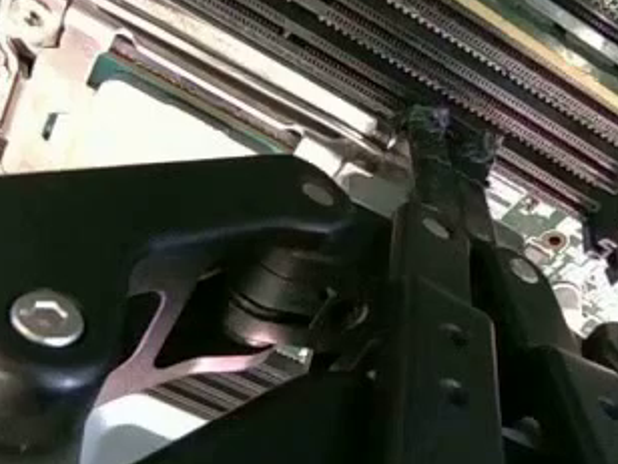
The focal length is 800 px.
[INFO] straight-line distance pixel x=137, y=402 to pixel x=596, y=310 (millimetres): 135
[INFO] pixel x=442, y=428 z distance from camera (millimetres): 75
[INFO] distance camera to pixel x=596, y=310 (millimetres): 185
[INFO] depth at pixel x=47, y=109 (millimetres): 163
